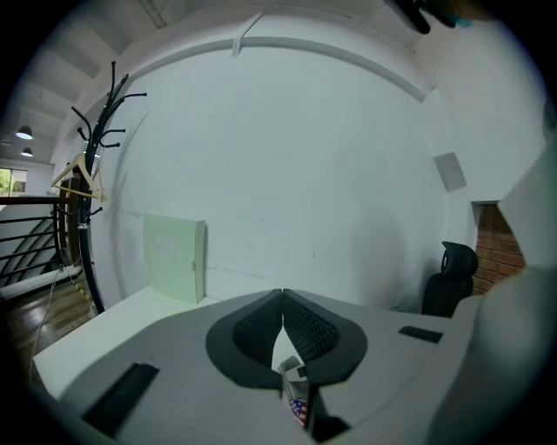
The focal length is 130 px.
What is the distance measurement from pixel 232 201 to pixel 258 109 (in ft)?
1.30

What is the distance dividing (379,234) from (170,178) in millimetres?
893

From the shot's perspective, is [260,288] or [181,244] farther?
[260,288]

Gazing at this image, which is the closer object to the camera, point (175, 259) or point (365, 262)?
point (175, 259)

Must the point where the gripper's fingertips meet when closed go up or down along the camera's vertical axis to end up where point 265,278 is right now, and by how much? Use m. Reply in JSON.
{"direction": "down", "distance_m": 0.150}

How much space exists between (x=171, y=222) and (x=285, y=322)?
1.532 feet

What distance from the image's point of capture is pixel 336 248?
45.6 cm

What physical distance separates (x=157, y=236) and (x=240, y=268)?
326 millimetres

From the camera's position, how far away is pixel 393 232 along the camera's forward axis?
1.504 feet

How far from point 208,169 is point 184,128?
268mm

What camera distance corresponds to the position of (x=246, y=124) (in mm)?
435

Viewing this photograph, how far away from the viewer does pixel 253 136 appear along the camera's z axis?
17.21 inches

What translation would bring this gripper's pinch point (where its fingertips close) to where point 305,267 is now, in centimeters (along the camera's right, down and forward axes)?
(8.2, 10.6, 34.8)

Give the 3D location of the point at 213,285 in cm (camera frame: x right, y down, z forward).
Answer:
(-26.2, 24.6, 46.0)

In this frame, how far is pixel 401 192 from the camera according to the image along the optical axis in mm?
453

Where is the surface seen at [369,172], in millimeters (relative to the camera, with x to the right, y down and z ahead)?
(357, -204, 448)

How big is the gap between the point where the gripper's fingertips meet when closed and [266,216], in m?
0.35

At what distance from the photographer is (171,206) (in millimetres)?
446

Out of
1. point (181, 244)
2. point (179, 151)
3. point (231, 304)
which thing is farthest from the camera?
point (179, 151)

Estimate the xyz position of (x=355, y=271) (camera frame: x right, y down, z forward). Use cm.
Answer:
(29.7, 19.1, 46.0)

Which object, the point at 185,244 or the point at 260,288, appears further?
the point at 260,288

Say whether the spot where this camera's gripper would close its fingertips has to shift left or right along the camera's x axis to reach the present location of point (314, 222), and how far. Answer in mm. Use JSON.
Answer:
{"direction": "right", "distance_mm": 113}

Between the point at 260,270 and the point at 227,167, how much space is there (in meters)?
0.40

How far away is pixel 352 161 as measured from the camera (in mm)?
445

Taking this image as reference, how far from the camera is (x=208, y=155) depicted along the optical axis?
0.44 meters

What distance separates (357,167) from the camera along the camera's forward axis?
1.464 ft

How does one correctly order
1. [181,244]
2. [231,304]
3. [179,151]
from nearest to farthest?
[231,304] < [181,244] < [179,151]
